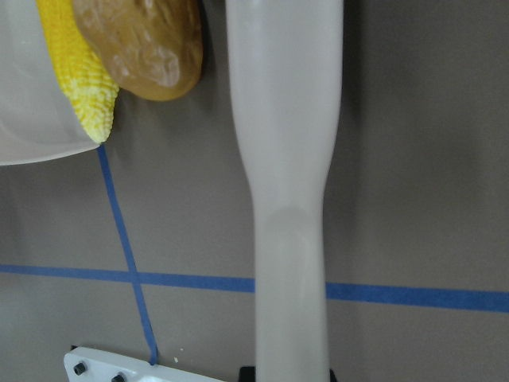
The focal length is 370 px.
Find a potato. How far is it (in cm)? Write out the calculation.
Pixel: (145, 41)
Edge pixels: (93, 50), (202, 50)
Size in the image = 202 - 93 = 109 px
True size ≈ 5.5 cm
Distance from the camera = focal length × true size / size in the image = 370 × 5.5 / 109 = 18.7 cm
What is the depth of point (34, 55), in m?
0.294
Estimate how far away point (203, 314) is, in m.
0.270
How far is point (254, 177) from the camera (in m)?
0.128
